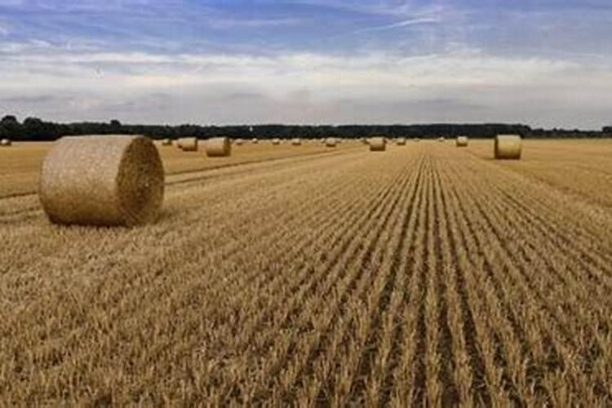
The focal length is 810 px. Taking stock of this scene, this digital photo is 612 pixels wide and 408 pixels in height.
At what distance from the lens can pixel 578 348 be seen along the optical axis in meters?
6.12

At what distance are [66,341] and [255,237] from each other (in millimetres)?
5644

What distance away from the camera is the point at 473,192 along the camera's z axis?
19609 millimetres

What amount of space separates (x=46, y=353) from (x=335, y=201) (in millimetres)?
11615

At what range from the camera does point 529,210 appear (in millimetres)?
15656

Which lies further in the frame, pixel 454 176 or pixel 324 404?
pixel 454 176

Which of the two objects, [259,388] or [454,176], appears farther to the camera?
[454,176]

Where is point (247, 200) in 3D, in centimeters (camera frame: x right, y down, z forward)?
(-123, -8, 1714)

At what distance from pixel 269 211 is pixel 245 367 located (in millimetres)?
9498

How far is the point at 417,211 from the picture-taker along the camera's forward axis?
50.4ft

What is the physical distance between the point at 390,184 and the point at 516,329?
15.8m

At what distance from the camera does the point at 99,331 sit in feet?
20.7

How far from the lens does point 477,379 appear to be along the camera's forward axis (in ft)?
18.0

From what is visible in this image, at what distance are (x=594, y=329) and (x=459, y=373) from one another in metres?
1.80

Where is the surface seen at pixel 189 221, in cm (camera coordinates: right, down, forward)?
(-191, 29, 1337)

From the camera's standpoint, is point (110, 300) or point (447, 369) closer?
point (447, 369)

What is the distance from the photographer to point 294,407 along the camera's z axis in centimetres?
483

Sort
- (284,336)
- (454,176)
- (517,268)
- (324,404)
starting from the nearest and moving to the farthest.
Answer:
(324,404) → (284,336) → (517,268) → (454,176)

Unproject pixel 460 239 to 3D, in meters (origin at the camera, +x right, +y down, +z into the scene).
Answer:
(2.20, 0.51, 11.59)

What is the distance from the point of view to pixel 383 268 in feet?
30.1

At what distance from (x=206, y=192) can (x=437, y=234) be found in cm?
818

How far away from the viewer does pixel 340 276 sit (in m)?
8.81

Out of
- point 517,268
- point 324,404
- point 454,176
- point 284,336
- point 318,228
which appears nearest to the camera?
point 324,404
